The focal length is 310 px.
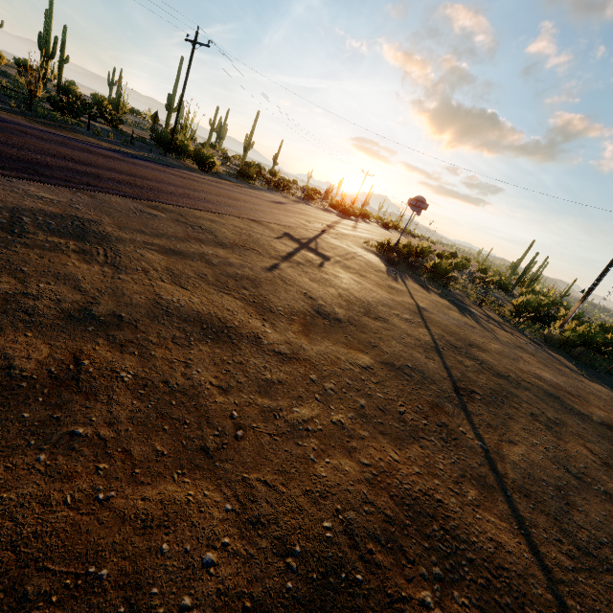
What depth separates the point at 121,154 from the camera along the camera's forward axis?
15.0 m

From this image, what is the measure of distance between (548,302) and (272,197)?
136ft

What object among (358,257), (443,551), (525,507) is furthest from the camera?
(358,257)

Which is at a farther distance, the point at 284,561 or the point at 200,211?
the point at 200,211

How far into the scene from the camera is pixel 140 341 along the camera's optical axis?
3.95 metres

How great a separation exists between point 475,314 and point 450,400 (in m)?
12.2

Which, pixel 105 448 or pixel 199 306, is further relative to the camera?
pixel 199 306

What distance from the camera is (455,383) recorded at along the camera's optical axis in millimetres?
7215

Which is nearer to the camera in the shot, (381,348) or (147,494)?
(147,494)

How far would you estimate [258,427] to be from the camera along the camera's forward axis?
12.0ft

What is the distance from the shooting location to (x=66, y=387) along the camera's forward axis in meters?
2.96

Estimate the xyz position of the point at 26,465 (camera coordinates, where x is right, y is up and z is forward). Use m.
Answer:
(-2.10, -1.20, 2.30)

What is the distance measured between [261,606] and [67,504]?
5.21 ft

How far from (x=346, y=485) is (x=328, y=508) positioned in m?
0.41

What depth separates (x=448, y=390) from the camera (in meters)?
6.74

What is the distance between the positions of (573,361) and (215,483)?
2015 cm

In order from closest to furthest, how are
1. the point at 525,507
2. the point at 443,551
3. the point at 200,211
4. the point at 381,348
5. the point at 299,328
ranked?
the point at 443,551
the point at 525,507
the point at 299,328
the point at 381,348
the point at 200,211

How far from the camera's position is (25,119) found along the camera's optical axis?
44.3 feet

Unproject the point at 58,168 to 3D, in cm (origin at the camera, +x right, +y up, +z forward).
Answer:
(-687, 384, 851)

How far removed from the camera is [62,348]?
331 cm

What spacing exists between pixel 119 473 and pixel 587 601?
5.15 m

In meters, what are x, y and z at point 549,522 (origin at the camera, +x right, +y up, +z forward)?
(3.43, -3.05, 4.33)

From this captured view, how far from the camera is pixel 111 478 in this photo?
8.18 ft
